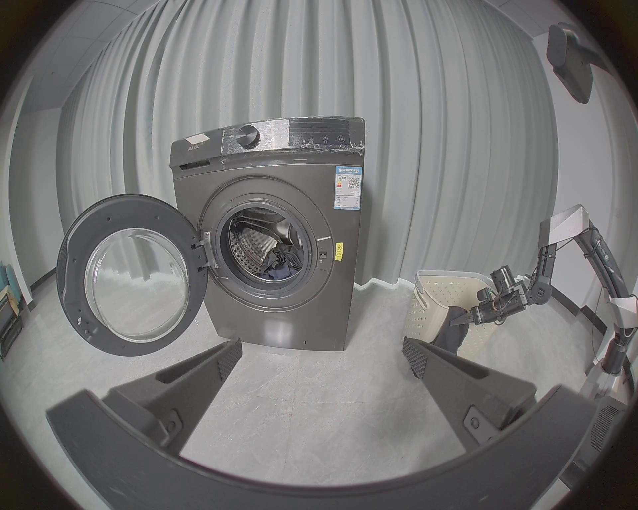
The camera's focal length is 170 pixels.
Could you estimate how far the point at 411,241 is from the camera (mm)? Roughly is fine. Write numbers in words.
One thousand eighty-eight millimetres
How much distance lies between the point at 323,105 and the point at 408,112, point to point (mm)? Roughly is fine. Write numbers in words.
Four hundred eighty-one millimetres
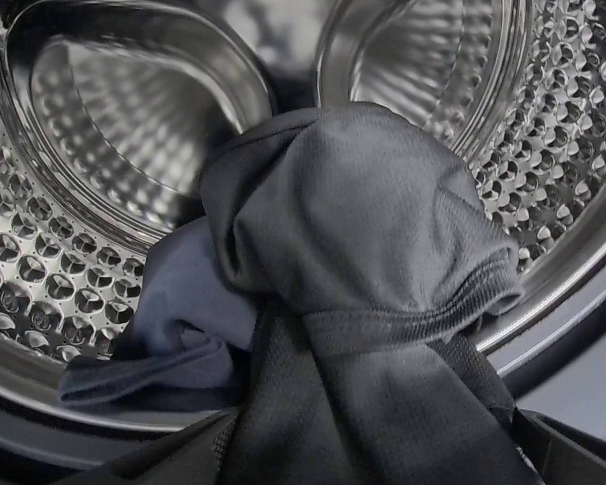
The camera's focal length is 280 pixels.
Could you estimate how far the point at 493,357 is from the camera (mm)? Roughly is fine. Write numbers in words.
Ninety-eight millimetres
How much distance lies between the point at 521,341 and the point at 121,202, point to point (mm)? Roughly is fine. Write numbers in words.
Three hundred fifty millimetres
